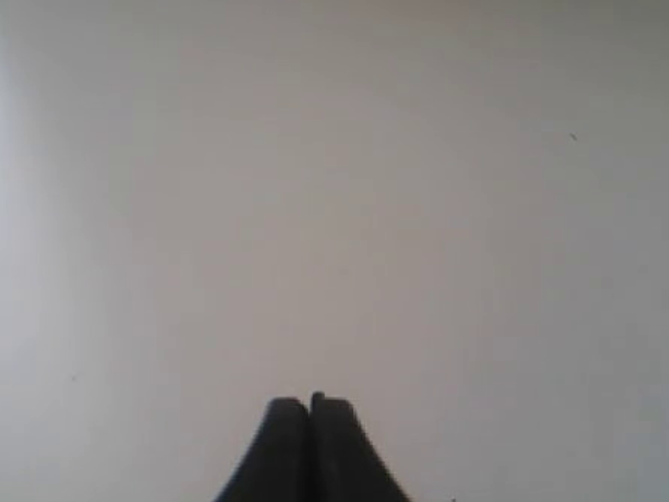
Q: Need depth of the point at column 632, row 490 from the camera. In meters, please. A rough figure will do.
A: Depth: 0.25 meters.
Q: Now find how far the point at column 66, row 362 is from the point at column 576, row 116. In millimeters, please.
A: Around 293 millimeters.
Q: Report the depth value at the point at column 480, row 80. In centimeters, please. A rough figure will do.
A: Maybe 44 centimeters.
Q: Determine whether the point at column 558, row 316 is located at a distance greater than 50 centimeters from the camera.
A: nope
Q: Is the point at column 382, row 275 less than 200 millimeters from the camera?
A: nope
